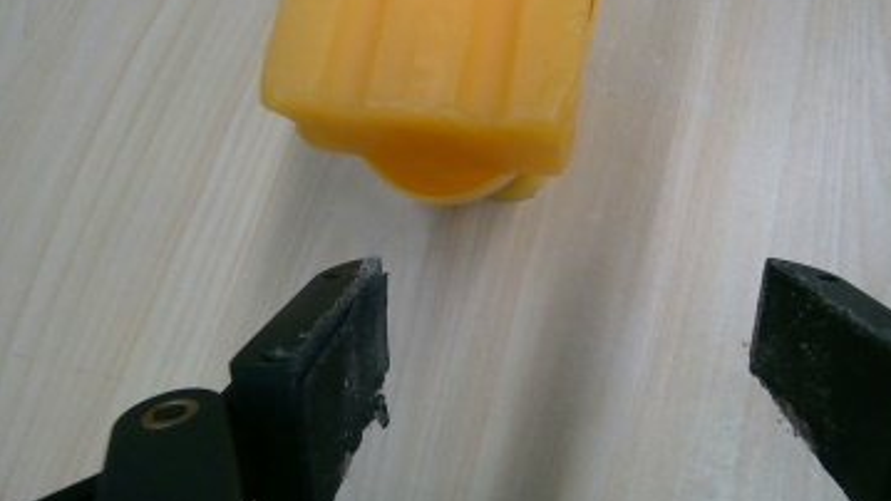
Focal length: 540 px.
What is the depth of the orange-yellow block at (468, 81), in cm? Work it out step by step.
Real span ≈ 6.9 cm
Opposite edges: (264, 81), (579, 81)
Span in pixels = 579 − 264 = 315 px
Distance = focal length × real span ÷ span in pixels = 540 × 6.9 ÷ 315 = 11.8 cm
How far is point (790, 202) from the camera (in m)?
0.193
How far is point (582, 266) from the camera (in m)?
0.193
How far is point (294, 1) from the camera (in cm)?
12.1
